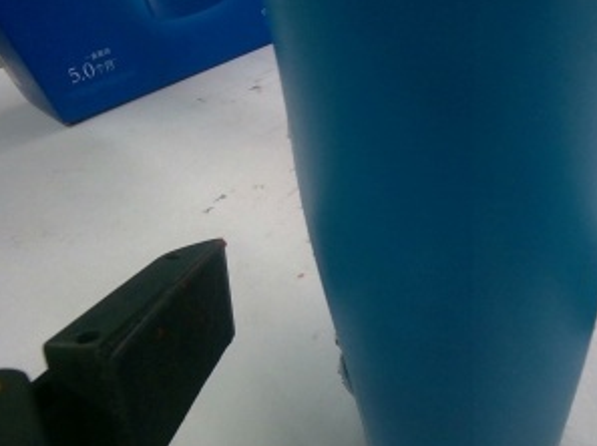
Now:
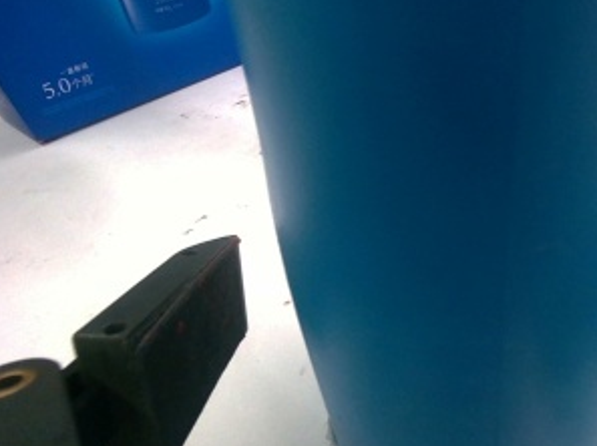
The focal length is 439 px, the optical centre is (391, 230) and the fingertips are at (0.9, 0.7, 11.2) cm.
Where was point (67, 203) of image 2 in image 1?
[94, 183]
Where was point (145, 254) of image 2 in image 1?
[169, 230]
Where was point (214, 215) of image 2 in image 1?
[232, 195]
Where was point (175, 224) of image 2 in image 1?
[196, 202]
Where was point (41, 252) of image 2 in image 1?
[73, 227]
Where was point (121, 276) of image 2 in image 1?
[147, 249]
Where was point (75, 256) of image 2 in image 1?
[104, 231]
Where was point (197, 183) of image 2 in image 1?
[215, 167]
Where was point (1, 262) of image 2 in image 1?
[37, 235]
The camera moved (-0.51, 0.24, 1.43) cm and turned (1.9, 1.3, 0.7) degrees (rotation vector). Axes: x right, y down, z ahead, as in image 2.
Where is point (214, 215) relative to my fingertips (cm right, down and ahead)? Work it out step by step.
In image 1: (232, 195)
Lens distortion: small
Without the rotation = (232, 195) rotated by (-1.9, -1.3, -0.7) degrees = (221, 211)
Disparity in x = 221 - 214 = 7 px, too small to triangulate
Estimated depth ≈ 24.0 cm
Right of the camera = (x - centre x) · depth / focal length = (214 - 391) · 24.0 / 439 = -9.7 cm
Down from the camera = (y - centre y) · depth / focal length = (215 - 230) · 24.0 / 439 = -0.8 cm
From the fingertips = (right, down, depth) - fingertips = (-9.7, -0.8, 24.0) - (0.9, 0.7, 11.2) = (-10.6, -1.5, 12.8) cm
Would closing now pinch that exact spot? no
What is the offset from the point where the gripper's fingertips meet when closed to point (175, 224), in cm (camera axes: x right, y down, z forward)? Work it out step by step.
In image 1: (196, 202)
Lens distortion: small
Without the rotation = (196, 202) rotated by (-1.9, -1.3, -0.7) degrees = (184, 219)
Disparity in x = 184 - 175 = 9 px, too small to triangulate
Estimated depth ≈ 23.9 cm
Right of the camera = (x - centre x) · depth / focal length = (175 - 391) · 23.9 / 439 = -11.8 cm
Down from the camera = (y - centre y) · depth / focal length = (224 - 230) · 23.9 / 439 = -0.3 cm
From the fingertips = (right, down, depth) - fingertips = (-11.8, -0.3, 23.9) - (0.9, 0.7, 11.2) = (-12.7, -1.0, 12.7) cm
Would closing now pinch that exact spot? no
